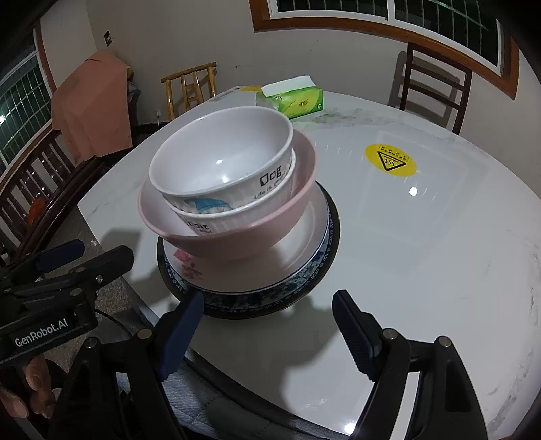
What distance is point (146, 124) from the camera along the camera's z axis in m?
1.903

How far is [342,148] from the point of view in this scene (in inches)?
12.52

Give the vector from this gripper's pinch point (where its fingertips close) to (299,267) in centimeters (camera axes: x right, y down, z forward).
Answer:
(2.4, -1.1, 2.9)

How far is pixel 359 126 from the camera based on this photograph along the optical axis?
365 millimetres

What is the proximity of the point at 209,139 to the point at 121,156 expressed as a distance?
7.477ft

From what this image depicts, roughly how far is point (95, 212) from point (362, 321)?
47.3 centimetres

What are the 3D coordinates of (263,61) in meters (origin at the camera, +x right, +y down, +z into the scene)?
(-0.022, -1.046, 0.936)

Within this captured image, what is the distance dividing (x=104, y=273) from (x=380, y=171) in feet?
1.144

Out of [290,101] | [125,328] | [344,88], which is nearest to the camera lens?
[125,328]

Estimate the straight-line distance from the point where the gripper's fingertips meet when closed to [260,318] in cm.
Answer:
6.6

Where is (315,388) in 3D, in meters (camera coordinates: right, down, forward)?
(0.041, 0.129, 0.137)

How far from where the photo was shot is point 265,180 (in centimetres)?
12.0

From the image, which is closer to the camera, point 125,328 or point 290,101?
point 125,328

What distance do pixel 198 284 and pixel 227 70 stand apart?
1.484m

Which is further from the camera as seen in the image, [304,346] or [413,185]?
[413,185]

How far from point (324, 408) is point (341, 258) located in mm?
148

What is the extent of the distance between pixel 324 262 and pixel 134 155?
52.1 cm

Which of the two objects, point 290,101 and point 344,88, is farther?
point 344,88

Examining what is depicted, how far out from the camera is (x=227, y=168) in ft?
0.638

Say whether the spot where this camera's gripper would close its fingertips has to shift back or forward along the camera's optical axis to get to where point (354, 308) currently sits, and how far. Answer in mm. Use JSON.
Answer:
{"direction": "back", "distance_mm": 41}

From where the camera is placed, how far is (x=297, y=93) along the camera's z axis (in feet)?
1.202

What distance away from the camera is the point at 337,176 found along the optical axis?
277 mm

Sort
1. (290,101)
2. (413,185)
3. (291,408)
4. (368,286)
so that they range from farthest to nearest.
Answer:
(290,101) > (413,185) > (368,286) > (291,408)

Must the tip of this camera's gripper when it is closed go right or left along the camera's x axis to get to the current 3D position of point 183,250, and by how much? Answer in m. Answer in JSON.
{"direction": "left", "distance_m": 0.058}

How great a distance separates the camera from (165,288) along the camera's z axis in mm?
210

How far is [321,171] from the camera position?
0.941 feet

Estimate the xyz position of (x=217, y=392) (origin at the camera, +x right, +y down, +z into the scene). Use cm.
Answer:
(-4.6, 14.9, 15.1)
